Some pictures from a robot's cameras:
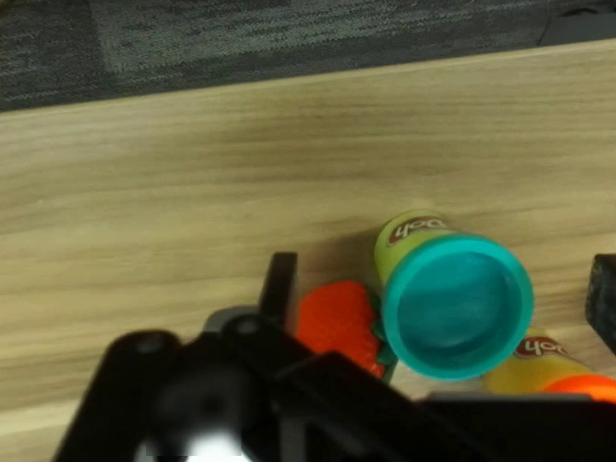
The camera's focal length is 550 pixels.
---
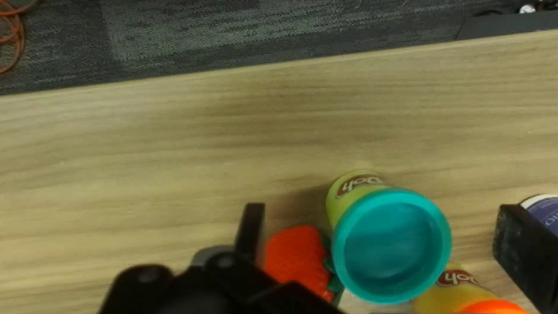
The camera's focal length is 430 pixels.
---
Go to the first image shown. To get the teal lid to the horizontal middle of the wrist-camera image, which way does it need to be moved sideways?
left
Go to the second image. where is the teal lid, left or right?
right
